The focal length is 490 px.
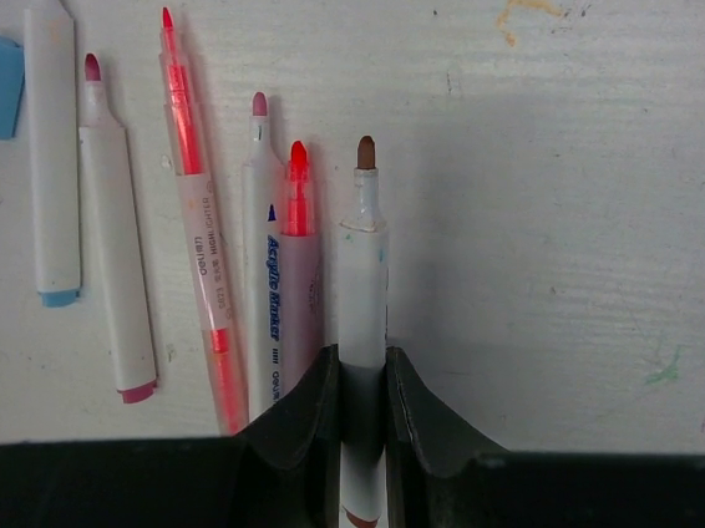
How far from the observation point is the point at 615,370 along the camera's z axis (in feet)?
0.441

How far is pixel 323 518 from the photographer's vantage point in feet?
0.237

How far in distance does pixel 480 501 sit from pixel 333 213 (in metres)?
0.111

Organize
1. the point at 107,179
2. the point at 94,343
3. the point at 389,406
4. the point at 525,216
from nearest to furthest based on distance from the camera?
the point at 389,406
the point at 525,216
the point at 107,179
the point at 94,343

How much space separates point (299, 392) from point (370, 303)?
2.7cm

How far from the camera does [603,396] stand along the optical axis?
137mm

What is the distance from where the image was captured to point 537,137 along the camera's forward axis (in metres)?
0.125

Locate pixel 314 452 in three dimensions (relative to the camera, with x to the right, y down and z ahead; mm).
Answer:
(-6, 29, 73)

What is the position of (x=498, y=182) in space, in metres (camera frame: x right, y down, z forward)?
(0.039, -0.022, 0.130)

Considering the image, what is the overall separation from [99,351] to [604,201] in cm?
17.4

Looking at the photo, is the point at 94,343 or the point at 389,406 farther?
the point at 94,343

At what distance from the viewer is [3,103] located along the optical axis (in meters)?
0.157

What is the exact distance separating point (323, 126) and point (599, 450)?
12.5 centimetres

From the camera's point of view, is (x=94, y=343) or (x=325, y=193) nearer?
(x=325, y=193)

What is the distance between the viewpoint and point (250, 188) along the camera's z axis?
0.141m

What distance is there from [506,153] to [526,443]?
8.7 centimetres

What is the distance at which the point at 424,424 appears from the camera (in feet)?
0.282

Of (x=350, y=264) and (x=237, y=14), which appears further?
(x=237, y=14)

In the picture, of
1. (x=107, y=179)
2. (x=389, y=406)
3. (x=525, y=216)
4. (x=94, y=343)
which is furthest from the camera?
(x=94, y=343)

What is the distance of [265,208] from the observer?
0.142m

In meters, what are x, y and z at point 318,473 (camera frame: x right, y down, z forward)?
(-0.005, 0.030, 0.069)

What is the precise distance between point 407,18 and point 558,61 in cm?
3.9

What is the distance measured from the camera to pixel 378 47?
0.129m
